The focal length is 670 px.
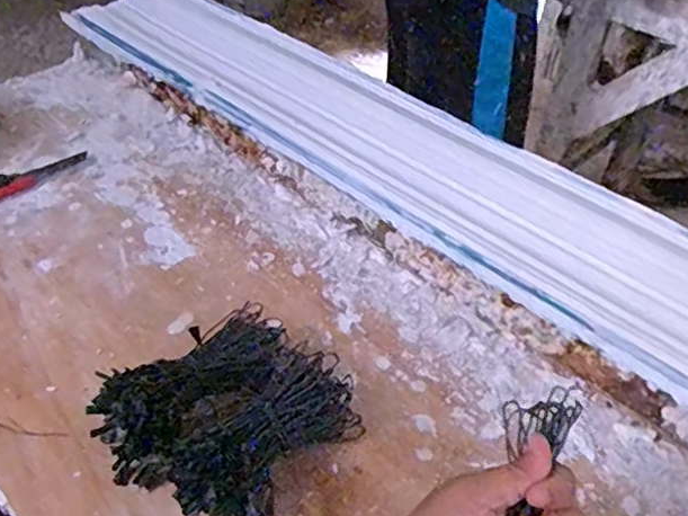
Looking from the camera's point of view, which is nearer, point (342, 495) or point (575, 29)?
point (342, 495)

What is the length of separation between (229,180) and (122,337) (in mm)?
249

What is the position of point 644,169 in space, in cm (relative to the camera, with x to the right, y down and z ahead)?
(101.6, -29.7, 236.2)

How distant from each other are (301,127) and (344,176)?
97 millimetres

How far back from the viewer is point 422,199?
0.661 meters

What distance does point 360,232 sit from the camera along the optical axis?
2.223ft

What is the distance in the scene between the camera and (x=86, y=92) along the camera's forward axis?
866 mm

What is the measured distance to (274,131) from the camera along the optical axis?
736mm

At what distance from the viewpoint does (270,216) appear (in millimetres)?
700

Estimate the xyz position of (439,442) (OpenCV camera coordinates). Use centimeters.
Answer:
(7.3, 14.1, 51.0)

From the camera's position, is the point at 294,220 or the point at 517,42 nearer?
the point at 294,220

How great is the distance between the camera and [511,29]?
3.870 ft

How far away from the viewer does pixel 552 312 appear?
549 millimetres

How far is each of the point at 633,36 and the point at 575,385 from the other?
42.28 inches

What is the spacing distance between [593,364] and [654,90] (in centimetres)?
103.2

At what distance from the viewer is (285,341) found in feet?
1.678

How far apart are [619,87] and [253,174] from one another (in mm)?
1008

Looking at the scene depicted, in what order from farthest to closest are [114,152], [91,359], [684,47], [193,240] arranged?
[684,47]
[114,152]
[193,240]
[91,359]

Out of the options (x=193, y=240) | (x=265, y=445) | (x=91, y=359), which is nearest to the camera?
(x=265, y=445)

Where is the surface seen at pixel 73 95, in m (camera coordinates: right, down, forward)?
(-0.352, -0.212, 0.857)

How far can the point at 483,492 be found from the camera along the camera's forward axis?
1.134 ft

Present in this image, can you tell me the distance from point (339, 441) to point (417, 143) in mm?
360

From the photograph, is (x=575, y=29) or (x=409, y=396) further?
(x=575, y=29)
